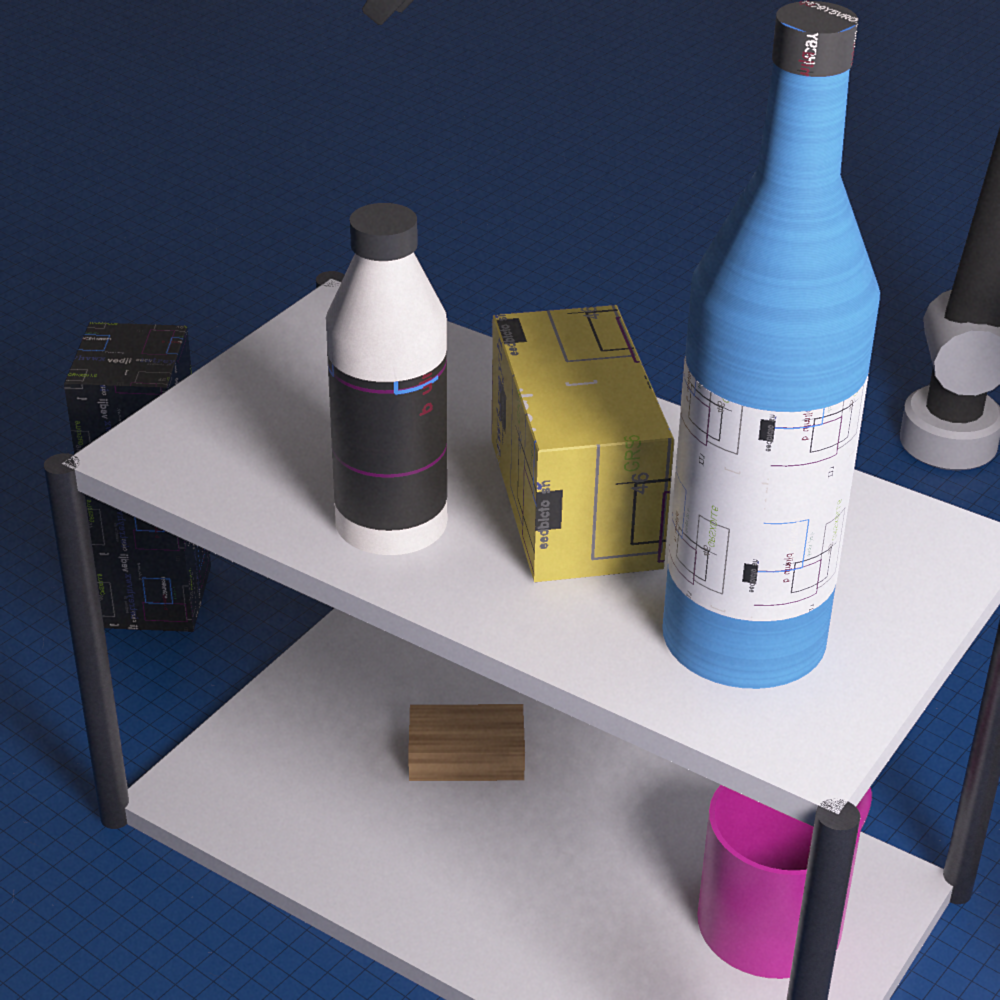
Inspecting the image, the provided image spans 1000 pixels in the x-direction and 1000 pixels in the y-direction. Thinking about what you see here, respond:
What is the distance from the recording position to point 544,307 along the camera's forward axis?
1.624 metres

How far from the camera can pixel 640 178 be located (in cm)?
181.2

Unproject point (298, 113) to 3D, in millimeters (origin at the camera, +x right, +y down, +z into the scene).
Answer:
(-200, -384, 1913)

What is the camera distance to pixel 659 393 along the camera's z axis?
1521 mm

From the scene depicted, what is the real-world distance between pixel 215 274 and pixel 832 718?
0.948 metres

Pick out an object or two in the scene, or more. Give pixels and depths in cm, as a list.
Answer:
- bottle (387, 390): 87.8 cm

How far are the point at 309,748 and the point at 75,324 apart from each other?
56.0 cm

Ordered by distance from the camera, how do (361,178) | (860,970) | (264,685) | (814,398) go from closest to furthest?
(814,398) < (860,970) < (264,685) < (361,178)

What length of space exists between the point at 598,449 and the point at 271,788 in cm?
38.2

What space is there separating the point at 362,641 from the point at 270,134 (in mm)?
774

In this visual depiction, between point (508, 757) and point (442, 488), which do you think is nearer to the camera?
point (442, 488)

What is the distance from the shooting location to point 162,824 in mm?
1128

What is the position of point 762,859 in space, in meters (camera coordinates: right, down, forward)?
(0.150, 0.205, 1.099)

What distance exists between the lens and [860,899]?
108.9 centimetres

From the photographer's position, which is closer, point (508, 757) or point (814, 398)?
point (814, 398)

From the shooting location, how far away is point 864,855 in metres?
1.115

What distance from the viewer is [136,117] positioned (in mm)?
1902

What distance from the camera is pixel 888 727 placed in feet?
2.768
